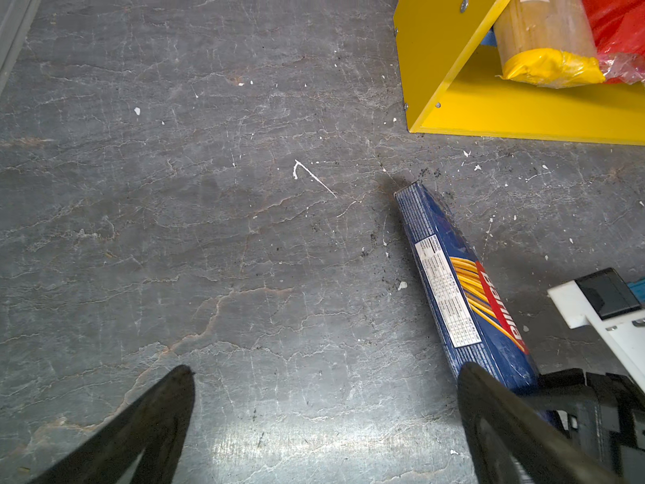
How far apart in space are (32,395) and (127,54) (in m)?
0.370

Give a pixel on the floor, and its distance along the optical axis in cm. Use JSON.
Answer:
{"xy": [233, 251], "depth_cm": 30.7}

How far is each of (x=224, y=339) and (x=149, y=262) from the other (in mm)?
112

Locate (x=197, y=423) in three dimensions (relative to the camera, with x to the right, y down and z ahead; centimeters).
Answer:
(-11.9, 16.1, 26.8)

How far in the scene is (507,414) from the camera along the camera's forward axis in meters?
0.073

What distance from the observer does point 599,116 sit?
41.5cm

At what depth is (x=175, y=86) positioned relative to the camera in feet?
1.130

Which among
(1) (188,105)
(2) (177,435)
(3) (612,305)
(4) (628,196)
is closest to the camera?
(2) (177,435)

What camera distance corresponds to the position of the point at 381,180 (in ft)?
1.153

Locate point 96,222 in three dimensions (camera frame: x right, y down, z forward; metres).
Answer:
(-0.245, -0.020, 0.297)

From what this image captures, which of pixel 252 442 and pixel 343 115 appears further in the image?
pixel 343 115

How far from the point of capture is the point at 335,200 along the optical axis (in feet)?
1.104

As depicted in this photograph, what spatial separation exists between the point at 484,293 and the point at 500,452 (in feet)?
0.641

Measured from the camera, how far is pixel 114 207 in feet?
0.992

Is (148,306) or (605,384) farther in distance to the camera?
(148,306)

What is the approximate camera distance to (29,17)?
0.343m

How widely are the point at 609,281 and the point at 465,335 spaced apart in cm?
11.0

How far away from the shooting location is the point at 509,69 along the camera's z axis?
0.209 m
